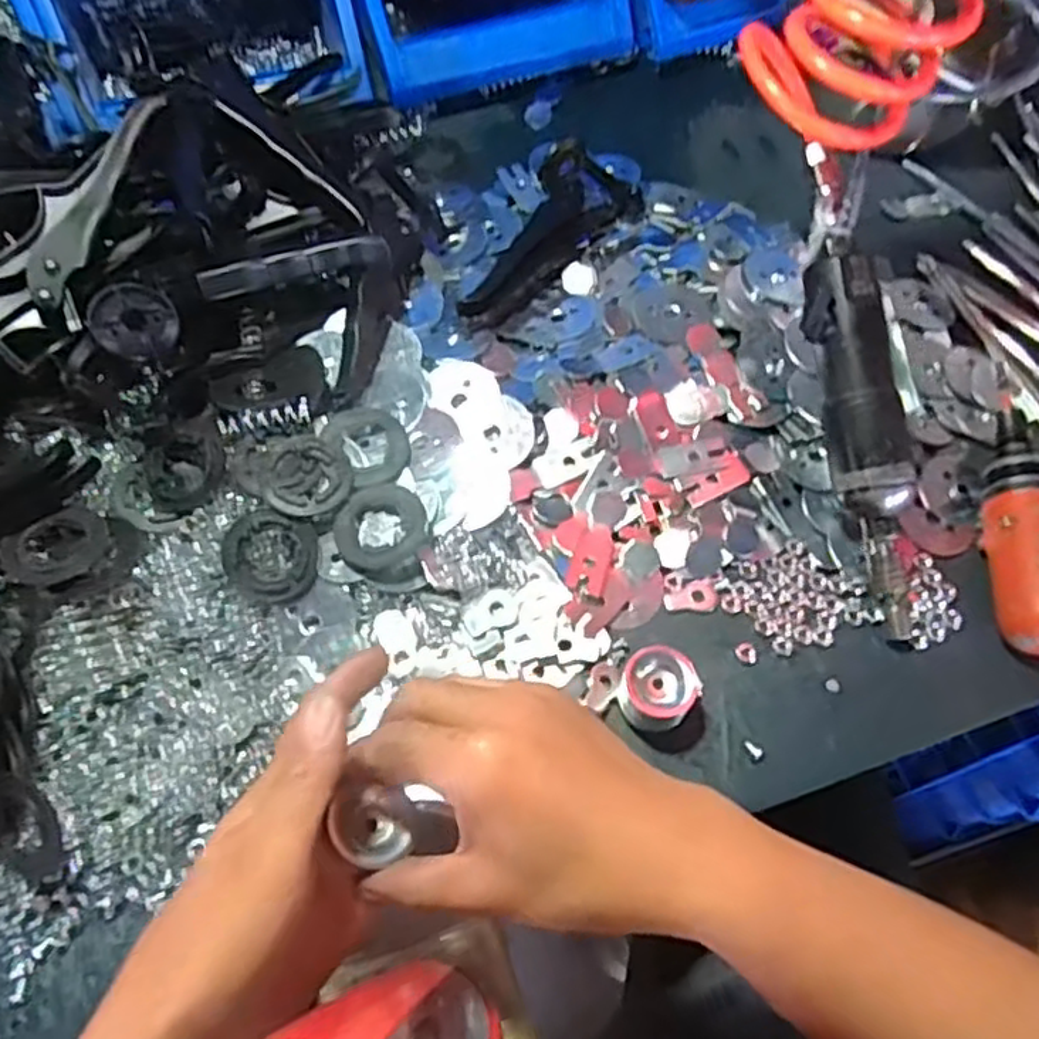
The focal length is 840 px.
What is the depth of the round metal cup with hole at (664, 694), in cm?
41.2
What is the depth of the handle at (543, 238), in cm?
55.2
